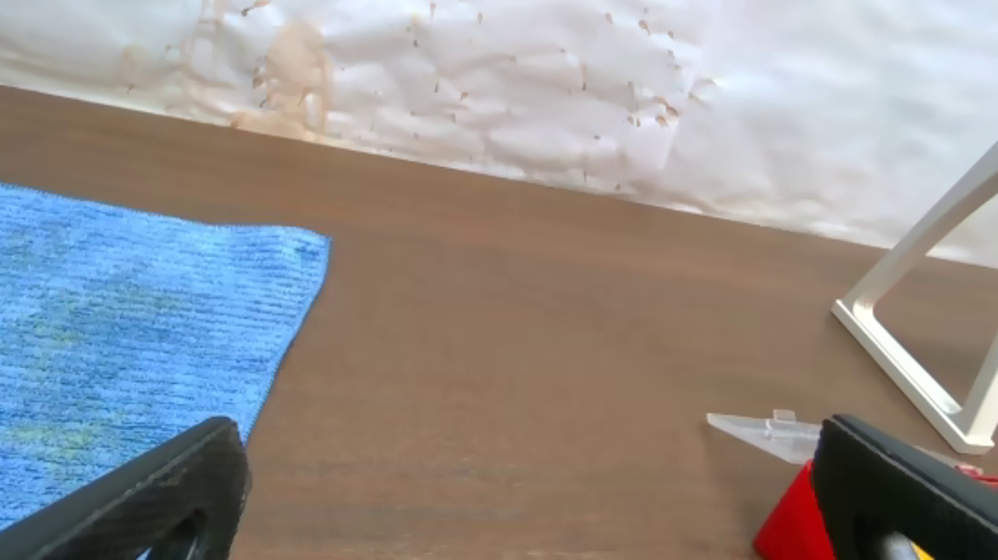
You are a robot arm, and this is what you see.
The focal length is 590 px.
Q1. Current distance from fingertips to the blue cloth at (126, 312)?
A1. 31.8 centimetres

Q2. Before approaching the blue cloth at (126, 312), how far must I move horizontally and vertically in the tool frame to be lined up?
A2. left: 23.1 centimetres, down: 11.0 centimetres

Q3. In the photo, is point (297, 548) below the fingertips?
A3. yes

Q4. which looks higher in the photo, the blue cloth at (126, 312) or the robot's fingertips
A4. the blue cloth at (126, 312)

